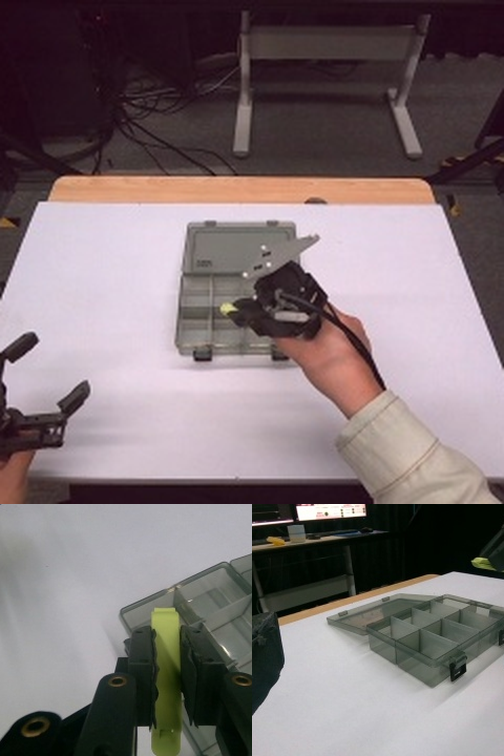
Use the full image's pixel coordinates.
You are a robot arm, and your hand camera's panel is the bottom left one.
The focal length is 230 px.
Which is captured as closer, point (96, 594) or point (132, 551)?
point (96, 594)

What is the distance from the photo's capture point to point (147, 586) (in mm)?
285

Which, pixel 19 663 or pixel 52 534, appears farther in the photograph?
pixel 52 534

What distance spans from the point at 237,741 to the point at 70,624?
0.237 m

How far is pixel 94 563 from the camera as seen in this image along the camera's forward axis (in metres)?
0.314

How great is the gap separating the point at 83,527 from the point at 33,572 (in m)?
0.103

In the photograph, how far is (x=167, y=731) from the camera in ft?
0.280

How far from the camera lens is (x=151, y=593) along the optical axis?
280 mm

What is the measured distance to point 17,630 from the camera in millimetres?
280

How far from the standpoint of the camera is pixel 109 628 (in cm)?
26.4

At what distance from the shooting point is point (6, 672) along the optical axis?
0.256 meters

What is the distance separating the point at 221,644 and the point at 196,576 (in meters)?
0.077

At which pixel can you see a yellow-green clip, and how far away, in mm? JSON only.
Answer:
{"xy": [167, 672], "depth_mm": 89}

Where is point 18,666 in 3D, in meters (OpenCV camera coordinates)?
(-0.116, 0.039, 0.258)

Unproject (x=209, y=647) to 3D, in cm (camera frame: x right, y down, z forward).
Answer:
(2.9, 0.6, 7.6)

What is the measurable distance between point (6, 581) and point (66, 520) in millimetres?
132

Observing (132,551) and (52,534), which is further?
(52,534)

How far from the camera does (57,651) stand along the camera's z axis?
259mm
